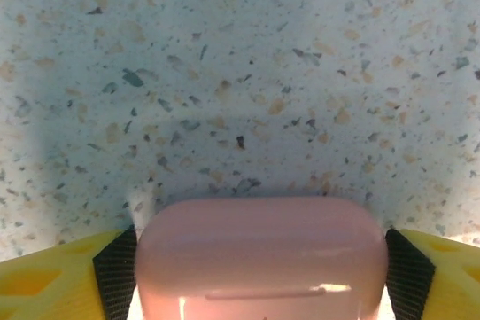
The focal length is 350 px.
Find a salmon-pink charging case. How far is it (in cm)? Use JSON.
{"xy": [298, 261], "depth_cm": 7.6}
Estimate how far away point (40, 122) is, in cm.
8.1
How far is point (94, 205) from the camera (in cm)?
8.9
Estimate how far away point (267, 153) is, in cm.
8.7
